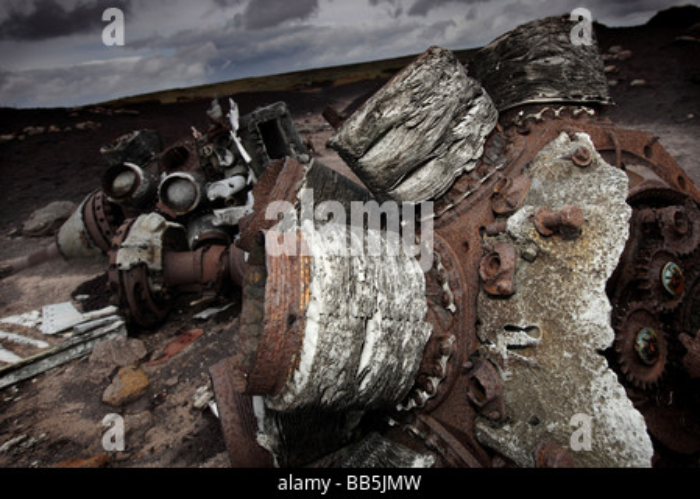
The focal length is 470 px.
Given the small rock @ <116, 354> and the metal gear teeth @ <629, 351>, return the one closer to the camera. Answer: The metal gear teeth
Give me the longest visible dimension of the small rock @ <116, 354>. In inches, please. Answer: 5.2 inches
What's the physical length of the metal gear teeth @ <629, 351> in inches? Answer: 4.1 inches
